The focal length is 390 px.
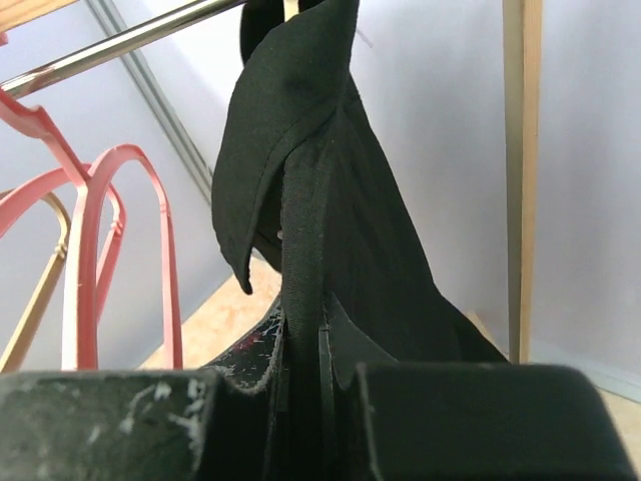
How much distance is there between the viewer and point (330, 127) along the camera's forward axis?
134 millimetres

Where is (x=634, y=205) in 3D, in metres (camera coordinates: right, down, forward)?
(0.293, -0.035, 0.361)

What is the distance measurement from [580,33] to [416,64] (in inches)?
5.79

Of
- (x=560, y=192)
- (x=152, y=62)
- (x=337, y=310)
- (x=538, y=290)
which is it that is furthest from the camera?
(x=152, y=62)

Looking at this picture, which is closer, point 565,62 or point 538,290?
point 565,62

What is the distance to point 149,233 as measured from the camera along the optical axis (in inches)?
32.92

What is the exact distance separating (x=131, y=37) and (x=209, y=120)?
558 millimetres

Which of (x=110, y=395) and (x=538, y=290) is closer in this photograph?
(x=110, y=395)

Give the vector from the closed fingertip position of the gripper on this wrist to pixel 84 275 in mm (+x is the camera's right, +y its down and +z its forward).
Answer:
(-109, -5, 38)

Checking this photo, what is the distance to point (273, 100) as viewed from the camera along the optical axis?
0.135 metres

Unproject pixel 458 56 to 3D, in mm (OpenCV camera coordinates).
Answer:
(132, -179, 372)

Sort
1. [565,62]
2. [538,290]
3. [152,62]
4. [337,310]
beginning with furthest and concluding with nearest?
[152,62]
[538,290]
[565,62]
[337,310]

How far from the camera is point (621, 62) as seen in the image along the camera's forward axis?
30.1 centimetres

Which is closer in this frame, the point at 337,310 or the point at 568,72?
the point at 337,310

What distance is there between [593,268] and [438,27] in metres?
0.309

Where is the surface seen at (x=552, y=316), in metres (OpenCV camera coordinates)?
(0.315, 0.098, 0.527)

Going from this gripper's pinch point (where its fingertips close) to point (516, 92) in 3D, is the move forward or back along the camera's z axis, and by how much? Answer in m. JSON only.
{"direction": "forward", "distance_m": 0.119}

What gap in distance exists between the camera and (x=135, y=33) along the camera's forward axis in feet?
0.699

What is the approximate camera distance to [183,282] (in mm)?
925

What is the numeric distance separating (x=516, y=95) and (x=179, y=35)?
56.3 centimetres

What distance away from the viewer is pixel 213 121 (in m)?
0.743

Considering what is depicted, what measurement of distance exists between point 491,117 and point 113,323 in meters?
0.796

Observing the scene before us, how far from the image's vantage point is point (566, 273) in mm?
464

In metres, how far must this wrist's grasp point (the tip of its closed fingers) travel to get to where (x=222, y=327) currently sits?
0.728

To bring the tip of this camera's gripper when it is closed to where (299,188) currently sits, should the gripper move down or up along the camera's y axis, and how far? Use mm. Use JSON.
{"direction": "up", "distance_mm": 37}

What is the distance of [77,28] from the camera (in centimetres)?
66.3
